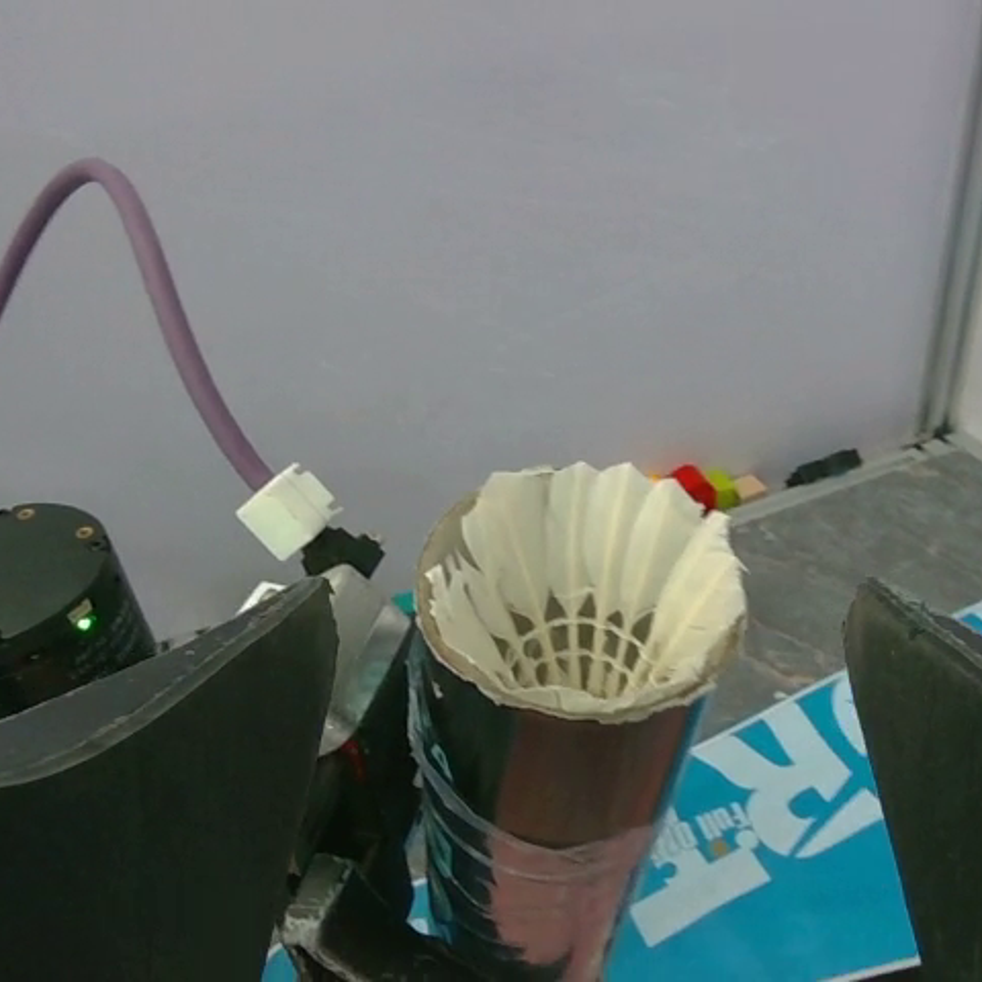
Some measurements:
Prompt: Sighting down the gripper, is the white shuttlecock within 1.9 cm of that line?
Response: nope

Prompt: How far off is the white shuttlecock from whoever took this picture, in cm? A rough figure will do.
Response: 20 cm

